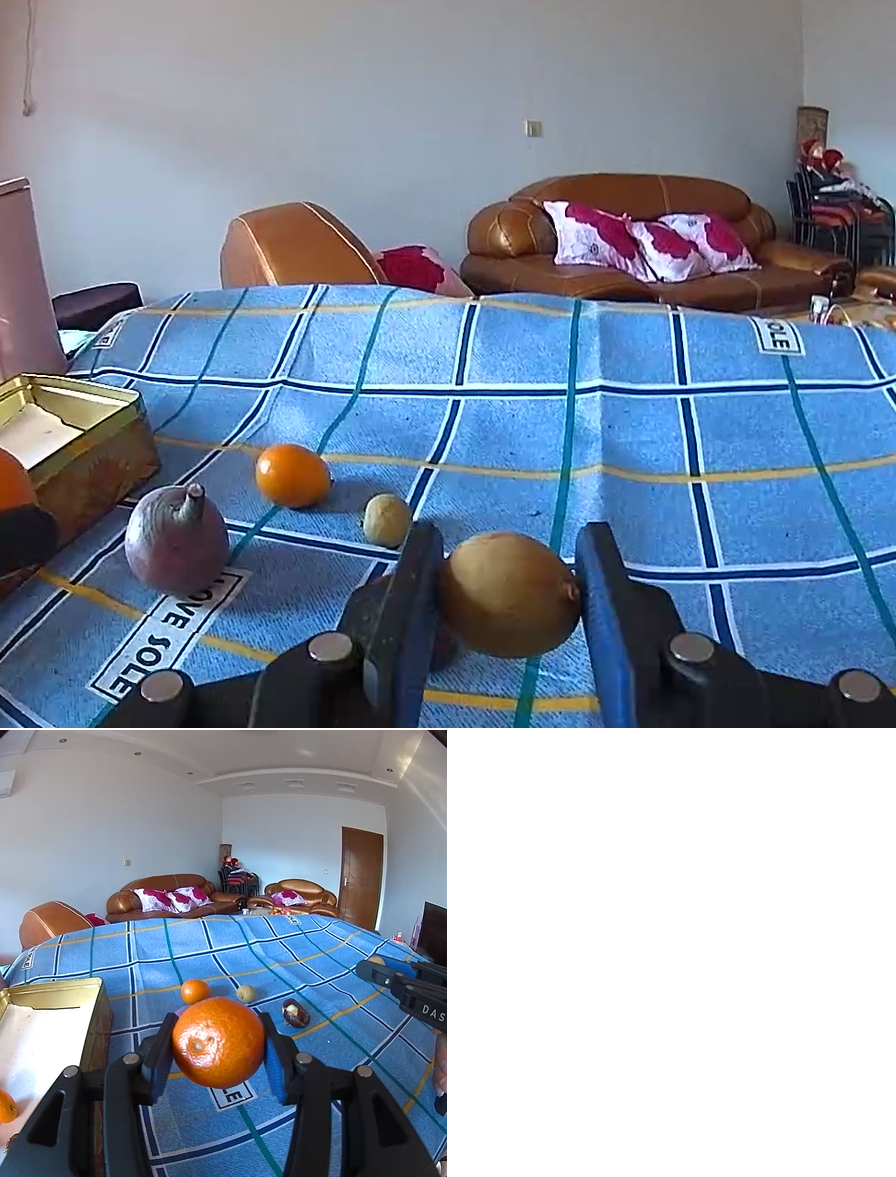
### Which is closer to where the photo was taken from, the purple pointed fruit seen at (174,539) or the yellow-brown lemon-like fruit seen at (508,594)?
The yellow-brown lemon-like fruit

### Camera distance of the small yellowish fruit seen at (387,520), in centimetres? Round it. Spell it out.
Twenty-six centimetres

### what is distance of the tin seen at (83,445) to the camera
Measure in centimetres. Round it. Spell it out.
Twenty-eight centimetres

### Say the depth of the spot at pixel (472,333). Measure in centimetres. Round it. Spell it out.
Forty-one centimetres

### Depth estimate for the spot at pixel (530,17), please. Measure in centimetres. Round it. Spell it out.
Two hundred fifty-nine centimetres

### Less than 30 centimetres between the lens and the spot at pixel (641,571)? Reply YES or NO.
YES

### what depth is the spot at pixel (374,703) at
Measure in centimetres. Round it. Spell it out.
Seven centimetres

### Does the spot at pixel (659,202) appear closer to the camera than the spot at pixel (748,161) in this picture? Reply YES or NO.
YES

